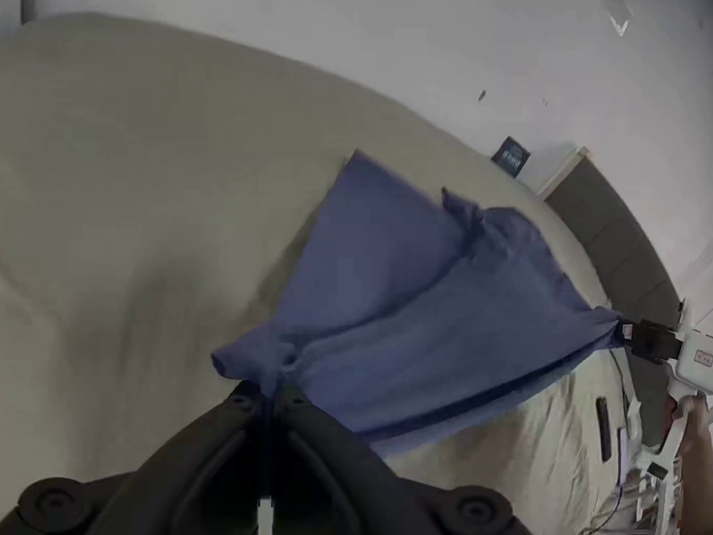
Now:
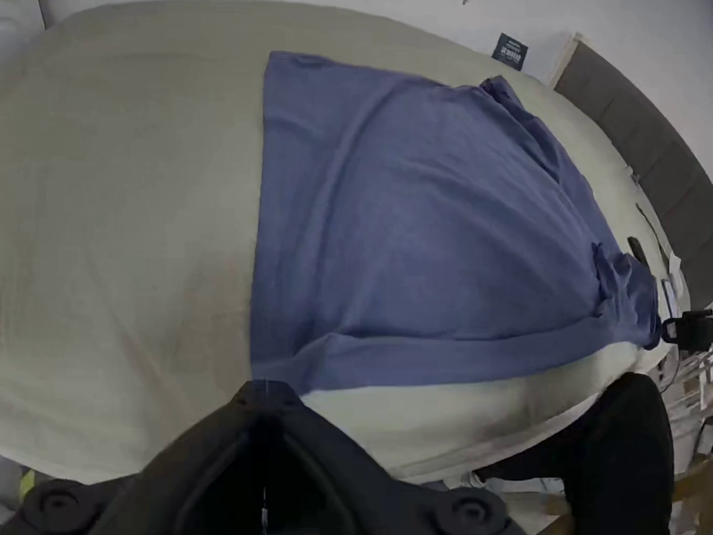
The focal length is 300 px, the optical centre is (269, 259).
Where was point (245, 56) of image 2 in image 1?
[211, 160]
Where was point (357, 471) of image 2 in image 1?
on the gripper
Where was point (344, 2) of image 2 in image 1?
[352, 72]
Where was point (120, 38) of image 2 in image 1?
[68, 76]
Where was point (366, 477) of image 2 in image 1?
on the gripper
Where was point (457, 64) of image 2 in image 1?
[466, 184]
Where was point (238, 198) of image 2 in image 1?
hidden
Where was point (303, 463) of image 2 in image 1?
on the gripper
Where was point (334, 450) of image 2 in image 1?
on the gripper
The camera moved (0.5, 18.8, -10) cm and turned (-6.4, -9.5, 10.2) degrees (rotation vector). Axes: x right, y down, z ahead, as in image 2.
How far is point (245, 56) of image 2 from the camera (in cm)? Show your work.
Match in image 1: (211, 160)
Lens distortion: too large to triangulate
Depth by eye ≈ 40.7 cm
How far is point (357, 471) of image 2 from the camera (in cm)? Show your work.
Match in image 1: it moves with the camera, so can't triangulate
Depth by eye ≈ 5.8 cm
